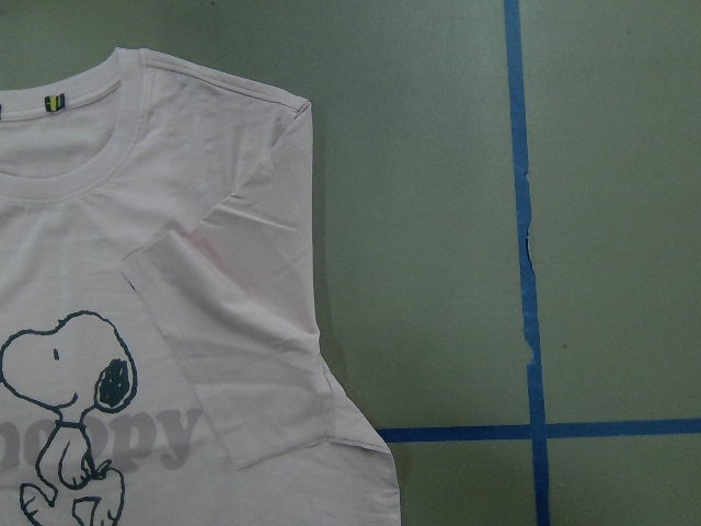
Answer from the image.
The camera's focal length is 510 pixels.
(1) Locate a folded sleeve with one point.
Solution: column 241, row 352
